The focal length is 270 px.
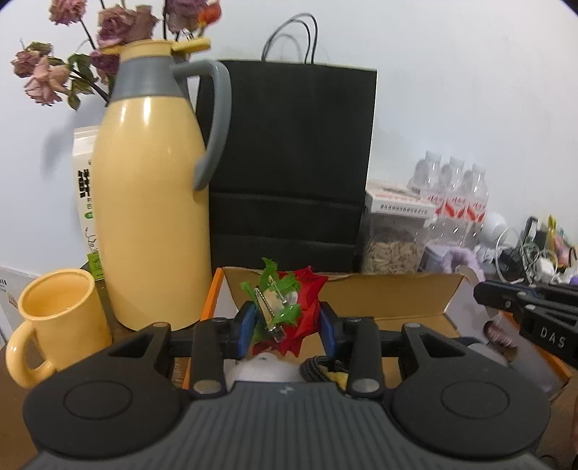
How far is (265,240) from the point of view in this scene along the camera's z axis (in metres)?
0.402

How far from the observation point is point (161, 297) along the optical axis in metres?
0.255

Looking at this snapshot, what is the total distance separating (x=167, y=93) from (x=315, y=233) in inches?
10.83

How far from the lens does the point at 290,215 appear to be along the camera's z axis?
15.33 inches

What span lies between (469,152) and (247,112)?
46.0 cm

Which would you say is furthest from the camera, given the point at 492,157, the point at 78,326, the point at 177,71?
the point at 492,157

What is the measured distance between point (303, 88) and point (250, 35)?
18.4cm

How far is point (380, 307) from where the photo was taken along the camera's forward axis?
0.322 meters

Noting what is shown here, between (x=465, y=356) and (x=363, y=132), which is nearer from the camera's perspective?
(x=465, y=356)

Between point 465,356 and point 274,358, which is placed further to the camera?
point 274,358

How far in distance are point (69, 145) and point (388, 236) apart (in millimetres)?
673

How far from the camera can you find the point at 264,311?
0.139 m

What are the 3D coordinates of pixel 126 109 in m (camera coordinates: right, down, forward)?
(-0.150, -0.124, 0.197)

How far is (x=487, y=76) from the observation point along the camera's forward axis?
0.386 m

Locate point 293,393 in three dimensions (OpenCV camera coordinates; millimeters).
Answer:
(1, 36, 57)

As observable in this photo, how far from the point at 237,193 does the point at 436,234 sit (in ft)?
1.253

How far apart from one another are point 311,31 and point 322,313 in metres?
0.479

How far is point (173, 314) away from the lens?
0.268 m

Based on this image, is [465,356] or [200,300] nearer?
[465,356]

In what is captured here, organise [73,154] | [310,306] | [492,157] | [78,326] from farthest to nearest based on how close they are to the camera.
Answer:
[492,157] > [73,154] > [78,326] > [310,306]

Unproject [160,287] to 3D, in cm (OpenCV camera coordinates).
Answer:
(-12.9, 4.7, 25.2)

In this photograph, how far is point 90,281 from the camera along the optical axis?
219mm

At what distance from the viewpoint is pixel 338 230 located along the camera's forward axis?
0.394m
